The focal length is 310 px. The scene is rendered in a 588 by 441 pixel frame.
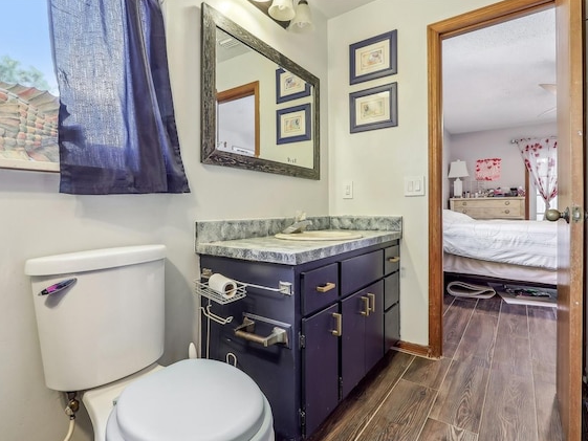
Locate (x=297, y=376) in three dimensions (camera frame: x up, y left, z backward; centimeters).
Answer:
(-55, -1, -110)

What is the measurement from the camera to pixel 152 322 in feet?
3.43

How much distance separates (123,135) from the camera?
1072 mm

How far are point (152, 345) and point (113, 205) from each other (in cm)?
50

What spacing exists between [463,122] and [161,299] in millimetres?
5517

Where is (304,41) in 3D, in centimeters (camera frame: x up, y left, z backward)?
(116, -7, -204)

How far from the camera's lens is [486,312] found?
107 inches

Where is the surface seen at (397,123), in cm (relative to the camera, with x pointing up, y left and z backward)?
(61, -65, -198)

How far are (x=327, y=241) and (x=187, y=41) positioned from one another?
3.43 feet

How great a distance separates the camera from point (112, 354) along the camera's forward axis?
94 centimetres

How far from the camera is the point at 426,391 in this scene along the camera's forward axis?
1558 mm

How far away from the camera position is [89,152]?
1.00 meters

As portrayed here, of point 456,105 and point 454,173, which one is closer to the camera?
point 456,105

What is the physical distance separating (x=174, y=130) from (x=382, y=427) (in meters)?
1.48

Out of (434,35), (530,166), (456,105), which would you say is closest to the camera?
(434,35)

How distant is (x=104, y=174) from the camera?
3.37 feet

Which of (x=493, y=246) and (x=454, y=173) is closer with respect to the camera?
(x=493, y=246)

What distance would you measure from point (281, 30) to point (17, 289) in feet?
5.84

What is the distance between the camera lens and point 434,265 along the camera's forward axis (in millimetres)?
1877

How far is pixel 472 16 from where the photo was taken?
5.76ft

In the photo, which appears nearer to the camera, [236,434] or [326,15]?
[236,434]

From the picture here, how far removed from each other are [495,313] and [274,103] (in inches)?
99.1

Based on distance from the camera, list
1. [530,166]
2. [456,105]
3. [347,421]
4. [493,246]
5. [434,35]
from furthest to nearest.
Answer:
[530,166], [456,105], [493,246], [434,35], [347,421]
